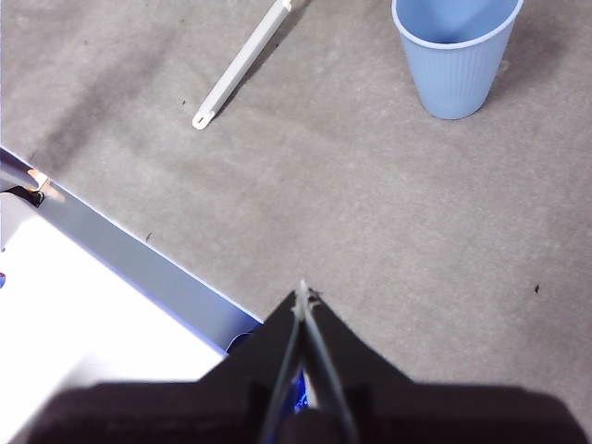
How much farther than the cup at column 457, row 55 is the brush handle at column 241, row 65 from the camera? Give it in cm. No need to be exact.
16 cm.
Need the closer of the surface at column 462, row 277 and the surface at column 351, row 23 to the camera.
The surface at column 462, row 277.
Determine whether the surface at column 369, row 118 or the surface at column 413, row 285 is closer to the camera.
The surface at column 413, row 285.
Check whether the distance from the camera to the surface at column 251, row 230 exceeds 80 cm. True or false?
False.
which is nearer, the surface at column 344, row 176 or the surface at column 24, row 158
The surface at column 344, row 176.
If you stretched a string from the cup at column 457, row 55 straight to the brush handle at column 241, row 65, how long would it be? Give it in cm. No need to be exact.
24 cm.
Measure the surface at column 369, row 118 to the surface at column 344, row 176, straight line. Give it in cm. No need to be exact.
6 cm.
